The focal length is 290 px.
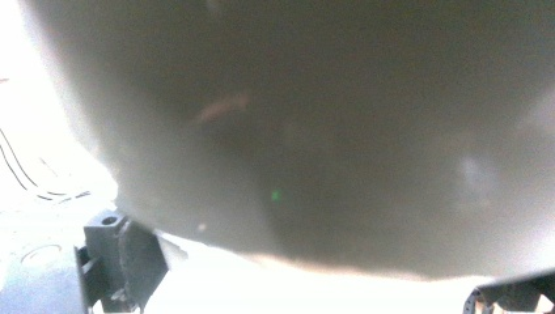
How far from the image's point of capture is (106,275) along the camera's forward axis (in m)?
0.07

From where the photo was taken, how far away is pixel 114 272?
70mm
